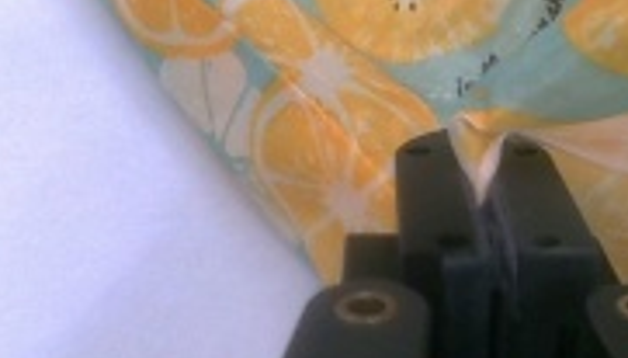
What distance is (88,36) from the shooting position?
17.8 cm

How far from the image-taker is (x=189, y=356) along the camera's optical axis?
0.482ft

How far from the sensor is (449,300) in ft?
0.29

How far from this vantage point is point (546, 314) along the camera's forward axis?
8.5 centimetres

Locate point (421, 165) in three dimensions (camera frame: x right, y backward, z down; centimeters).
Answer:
(1.6, -11.2, -0.2)

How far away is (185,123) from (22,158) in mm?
34

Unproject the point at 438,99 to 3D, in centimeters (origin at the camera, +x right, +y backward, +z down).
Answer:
(2.4, -14.4, -1.5)

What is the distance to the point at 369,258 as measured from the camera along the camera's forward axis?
9.8 cm

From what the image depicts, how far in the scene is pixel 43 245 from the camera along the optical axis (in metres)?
0.16

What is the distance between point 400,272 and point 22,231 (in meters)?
0.10

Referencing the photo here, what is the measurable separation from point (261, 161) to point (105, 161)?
0.124 feet

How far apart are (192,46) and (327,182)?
0.136ft

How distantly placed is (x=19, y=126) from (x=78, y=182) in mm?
19

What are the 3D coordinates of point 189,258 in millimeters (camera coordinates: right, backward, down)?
(-25, -155, 16)

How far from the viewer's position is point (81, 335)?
0.492 feet

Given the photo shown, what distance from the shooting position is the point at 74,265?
0.512ft

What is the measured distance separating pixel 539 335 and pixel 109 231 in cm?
10.0

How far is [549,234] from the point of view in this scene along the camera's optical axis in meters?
0.09

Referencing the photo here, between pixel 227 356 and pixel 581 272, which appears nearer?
pixel 581 272

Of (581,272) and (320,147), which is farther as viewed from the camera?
(320,147)
